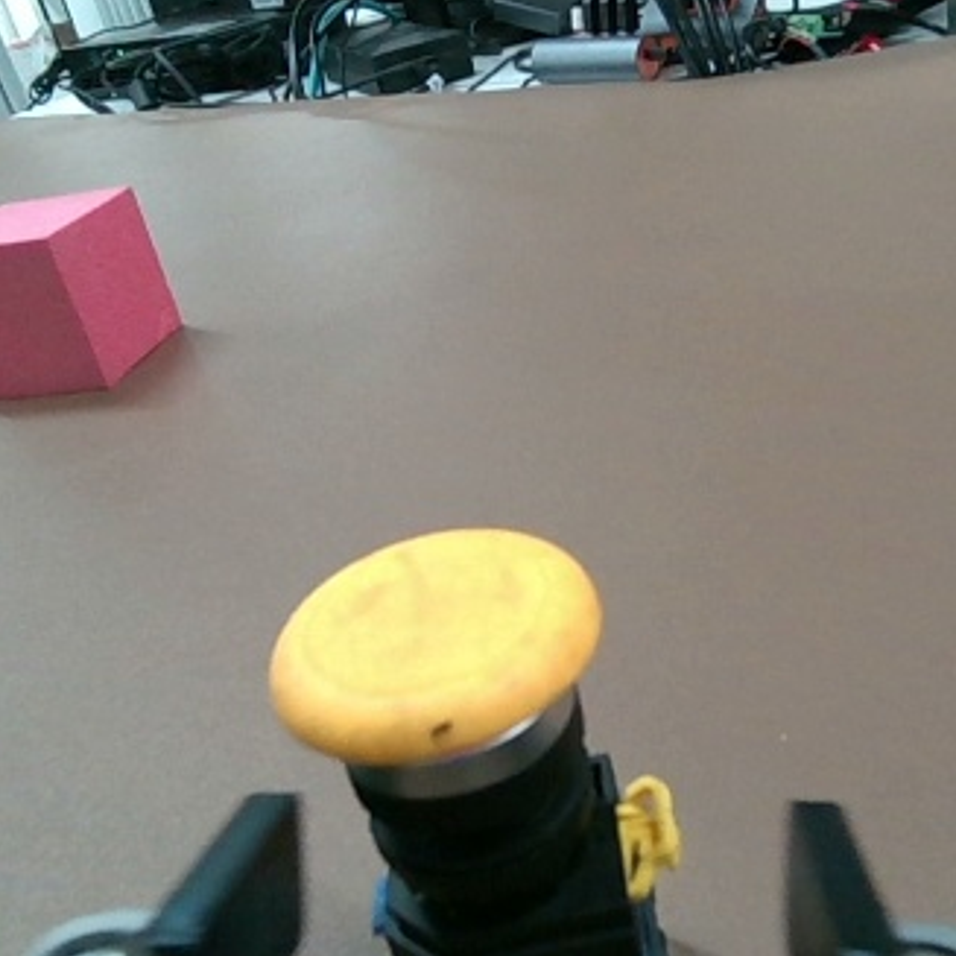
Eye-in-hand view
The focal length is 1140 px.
### Test item: indicate whether the red cube is located left or right of the gripper.
left

### Estimate how much forward motion is left before the fingertips draw level with the red cube. Answer in m.
0.24 m

### Up-down offset from the TCP line to the red cube, per the wrist camera? Answer in m.
up: 0.10 m

